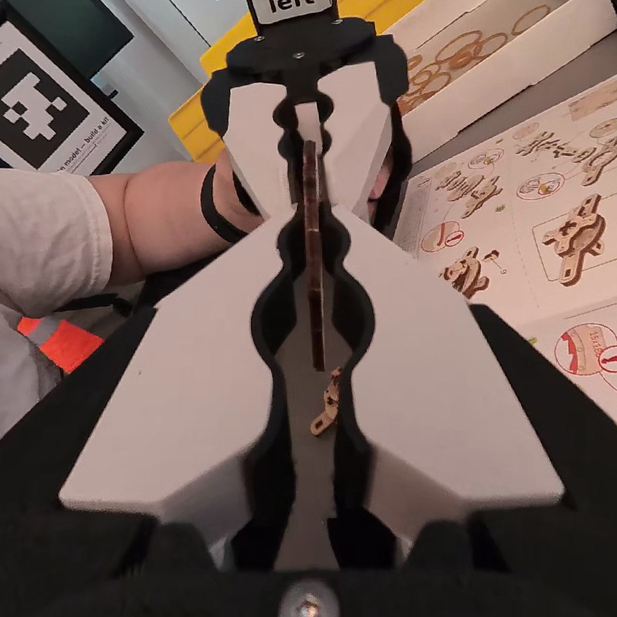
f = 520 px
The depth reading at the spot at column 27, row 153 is 0.894 m.
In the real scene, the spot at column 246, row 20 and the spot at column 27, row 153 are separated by 0.494 m, point to point.
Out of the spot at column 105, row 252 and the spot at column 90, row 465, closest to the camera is the spot at column 90, row 465.
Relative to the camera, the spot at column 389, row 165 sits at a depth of 0.251 m.
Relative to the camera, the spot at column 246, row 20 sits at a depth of 0.640 m.
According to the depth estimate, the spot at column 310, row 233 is 0.126 m from the camera.
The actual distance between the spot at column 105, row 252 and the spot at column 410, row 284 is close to 0.412 m.
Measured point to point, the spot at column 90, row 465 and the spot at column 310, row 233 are 0.073 m apart.
